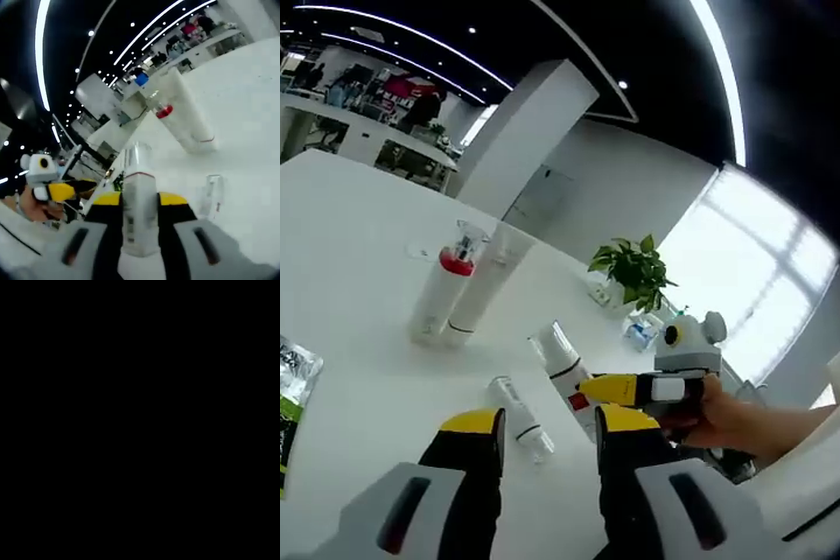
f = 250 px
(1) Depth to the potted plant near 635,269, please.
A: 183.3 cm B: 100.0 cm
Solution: B
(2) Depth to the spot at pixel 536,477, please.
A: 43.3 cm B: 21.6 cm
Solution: B
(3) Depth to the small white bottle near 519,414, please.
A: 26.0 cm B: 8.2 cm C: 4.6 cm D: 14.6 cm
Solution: A
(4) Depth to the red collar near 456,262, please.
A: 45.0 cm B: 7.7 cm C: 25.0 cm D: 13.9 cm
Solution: C
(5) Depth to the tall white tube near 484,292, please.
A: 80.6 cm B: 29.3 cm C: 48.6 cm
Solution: B
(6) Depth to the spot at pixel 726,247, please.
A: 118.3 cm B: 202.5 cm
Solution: B
